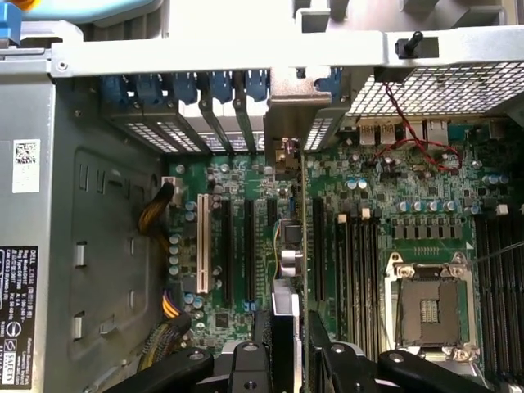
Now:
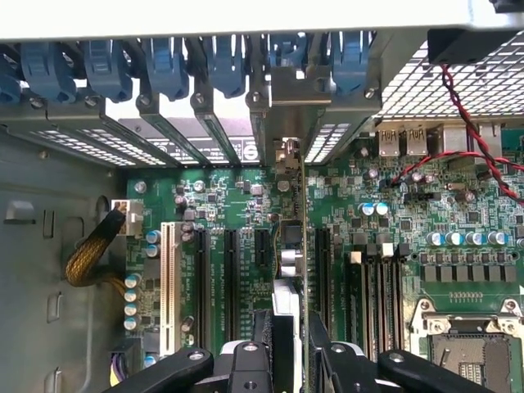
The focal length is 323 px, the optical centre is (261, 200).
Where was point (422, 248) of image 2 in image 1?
[393, 214]
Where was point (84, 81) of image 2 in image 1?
[166, 92]
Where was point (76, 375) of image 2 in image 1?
[140, 300]
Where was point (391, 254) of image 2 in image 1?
[368, 216]
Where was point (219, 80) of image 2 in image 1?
[252, 91]
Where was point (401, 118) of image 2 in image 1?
[374, 116]
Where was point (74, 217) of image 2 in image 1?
[138, 186]
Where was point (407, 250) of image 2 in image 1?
[380, 214]
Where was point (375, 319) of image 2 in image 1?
[358, 268]
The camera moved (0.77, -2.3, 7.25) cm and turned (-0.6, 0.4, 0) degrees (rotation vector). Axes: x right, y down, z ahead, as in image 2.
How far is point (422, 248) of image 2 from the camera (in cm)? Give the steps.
Match in image 1: (393, 214)
Lens distortion: small
Without the rotation = (393, 214) rotated by (0.6, -0.4, 0) degrees = (390, 211)
Disparity in y = 211 - 248 = -37 px
Pixels from centre = 211 - 200 = 11 px
Depth = (focal length * move down - pixels from centre * move ahead) / disparity = (323 * (-2.3) - 11 * 7.25) / (-37) = (-742.9 - 79.75) / (-37) = -822.65 / (-37) = 22.2 cm
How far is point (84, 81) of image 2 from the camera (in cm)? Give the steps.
Match in image 1: (166, 92)
Lens distortion: small
Without the rotation = (166, 92) rotated by (0.6, -0.4, 0) degrees = (163, 88)
Disparity in x = 163 - 84 = 79 px
Pixels from centre = 163 - 261 = -98 px
Depth = (focal length * move right - pixels from centre * move ahead) / disparity = (323 * 0.77 - (-98) * 7.25) / 79 = (248.71 - (-710.5)) / 79 = 959.21 / 79 = 12.1 cm
